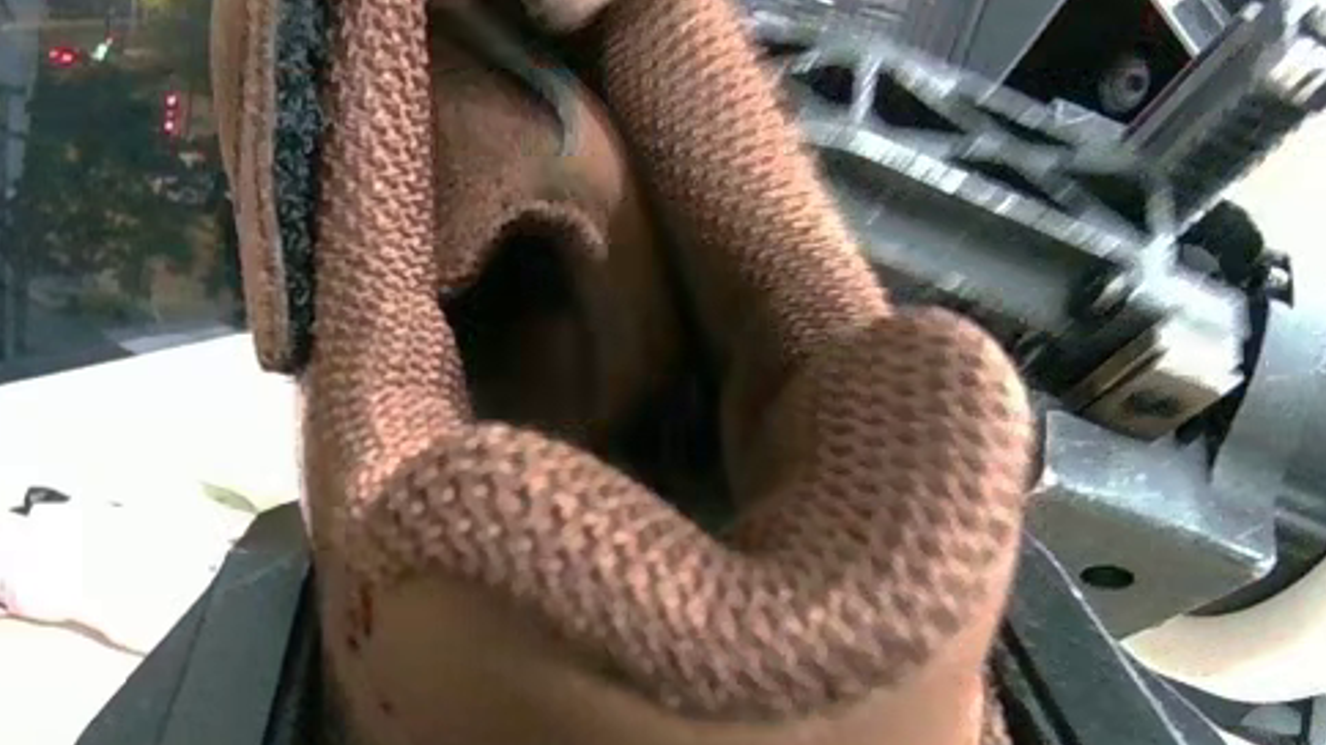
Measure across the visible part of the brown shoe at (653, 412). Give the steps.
Physical size ≈ 3.9 cm
Opposite edges: (305, 469), (1000, 356)
Apparent size = √((1000 − 305)² + (469 − 356)²) = 704 px
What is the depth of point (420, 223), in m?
0.067
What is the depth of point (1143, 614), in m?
0.113
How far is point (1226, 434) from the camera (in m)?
0.107
